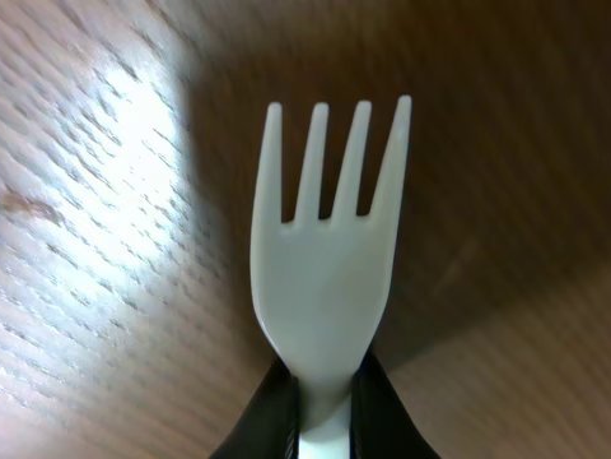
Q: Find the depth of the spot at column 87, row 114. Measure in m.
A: 0.063 meters
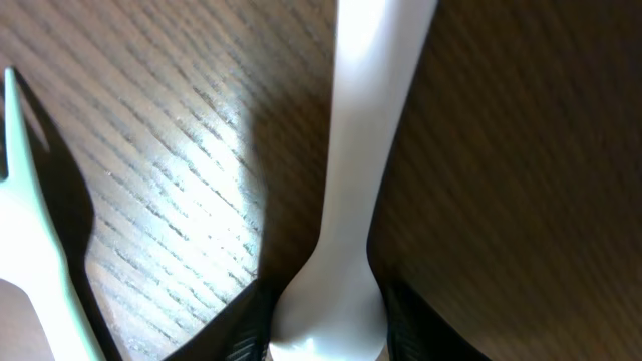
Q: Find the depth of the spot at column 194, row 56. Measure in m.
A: 0.071 meters
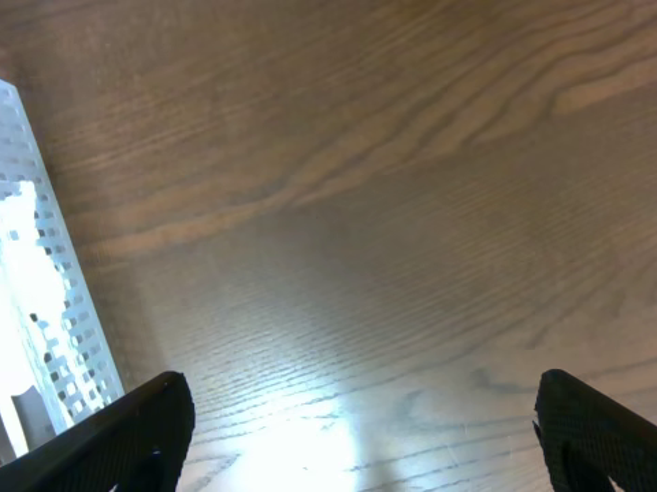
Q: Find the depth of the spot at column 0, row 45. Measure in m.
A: 0.352 meters
